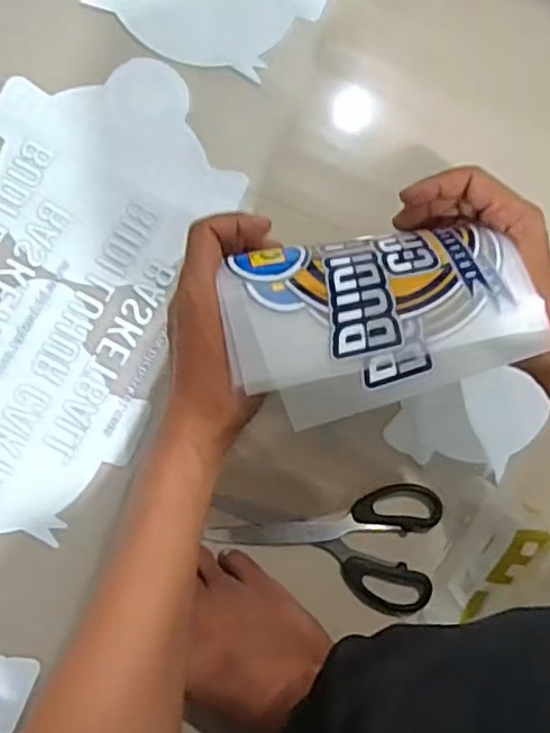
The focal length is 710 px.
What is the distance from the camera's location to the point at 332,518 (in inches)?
22.40

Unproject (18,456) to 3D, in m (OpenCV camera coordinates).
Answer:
(-0.194, 0.068, 0.544)

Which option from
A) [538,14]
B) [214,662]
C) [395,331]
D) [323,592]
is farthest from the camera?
[538,14]

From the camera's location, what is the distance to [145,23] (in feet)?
1.877

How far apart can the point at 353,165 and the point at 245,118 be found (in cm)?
9.9

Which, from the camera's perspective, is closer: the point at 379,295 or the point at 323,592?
the point at 379,295

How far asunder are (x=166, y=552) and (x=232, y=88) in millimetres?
383

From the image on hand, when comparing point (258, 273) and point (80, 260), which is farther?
point (80, 260)

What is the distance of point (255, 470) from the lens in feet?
1.829

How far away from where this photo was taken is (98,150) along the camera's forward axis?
1.859 ft

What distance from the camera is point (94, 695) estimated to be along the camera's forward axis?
349 millimetres

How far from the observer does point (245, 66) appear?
58.2cm

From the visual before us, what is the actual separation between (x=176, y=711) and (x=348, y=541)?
22.8 centimetres

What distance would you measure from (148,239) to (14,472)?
0.206 metres

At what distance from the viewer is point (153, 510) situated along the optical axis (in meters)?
0.404

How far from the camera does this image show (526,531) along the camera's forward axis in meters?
0.554

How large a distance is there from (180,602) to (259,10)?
47.2cm

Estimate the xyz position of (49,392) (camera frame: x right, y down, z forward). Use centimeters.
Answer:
(-17.3, 2.0, 54.9)

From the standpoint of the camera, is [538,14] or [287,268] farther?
[538,14]

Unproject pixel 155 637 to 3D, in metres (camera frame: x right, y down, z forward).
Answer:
(-0.062, 0.141, 0.374)

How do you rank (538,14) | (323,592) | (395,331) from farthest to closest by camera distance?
(538,14) > (323,592) > (395,331)

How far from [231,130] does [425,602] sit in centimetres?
41.4

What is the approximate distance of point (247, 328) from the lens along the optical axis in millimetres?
430
